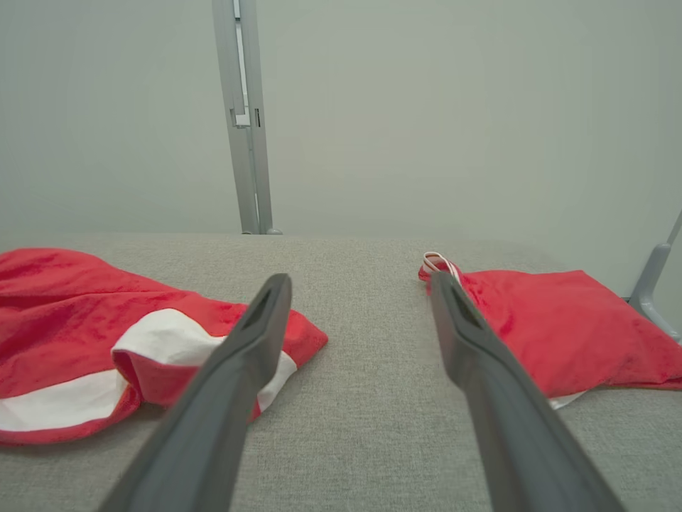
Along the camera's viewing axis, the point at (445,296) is 0.09 m out.
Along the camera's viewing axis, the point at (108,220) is 0.81 m out.
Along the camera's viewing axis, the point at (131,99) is 0.69 m out.
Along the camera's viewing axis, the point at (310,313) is 0.33 m out.
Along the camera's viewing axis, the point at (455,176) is 0.75 m out.
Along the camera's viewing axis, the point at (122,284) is 0.28 m out.
